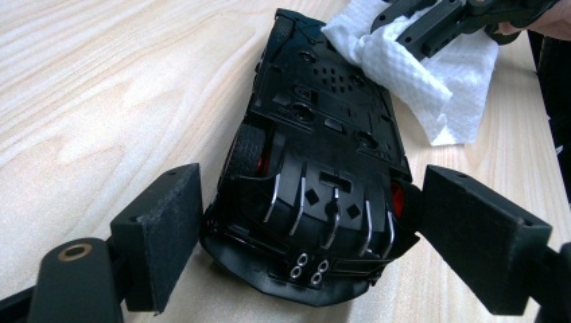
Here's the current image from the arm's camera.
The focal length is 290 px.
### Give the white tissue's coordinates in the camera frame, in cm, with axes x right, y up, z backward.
(9.9, 5.1, -16.2)

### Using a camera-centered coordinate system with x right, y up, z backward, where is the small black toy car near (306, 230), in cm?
(0.5, -1.8, -7.6)

